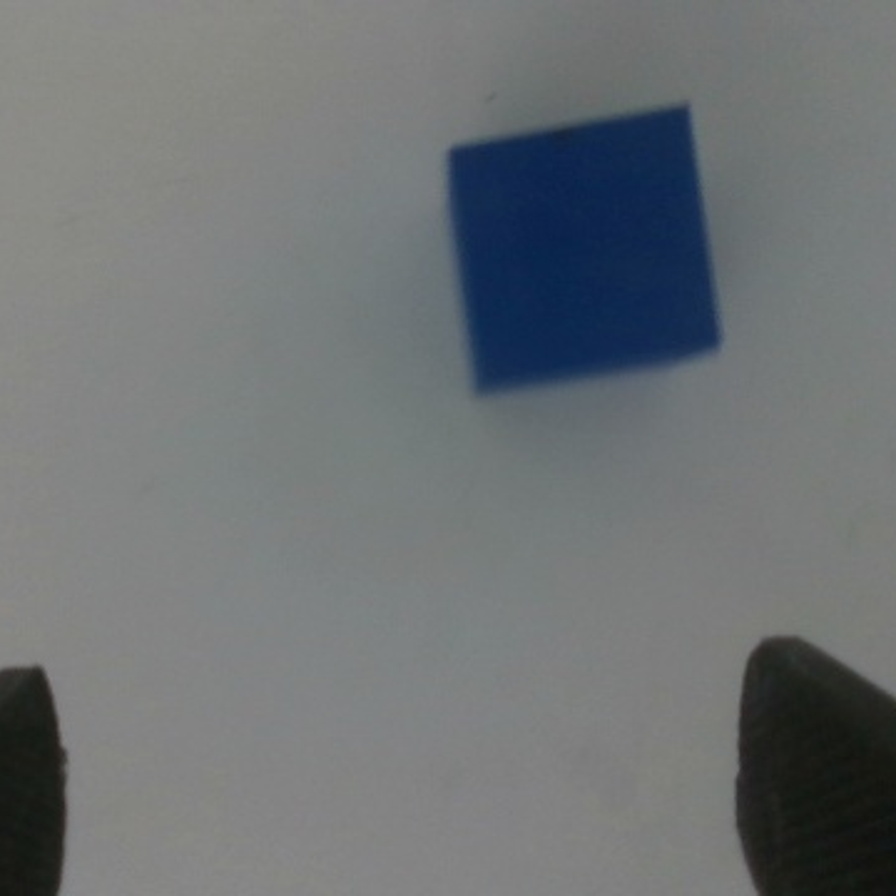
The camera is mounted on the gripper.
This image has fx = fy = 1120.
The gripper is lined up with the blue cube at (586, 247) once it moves 3.8 cm right and 2.5 cm up.
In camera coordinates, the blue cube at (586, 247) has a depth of 22.5 cm.
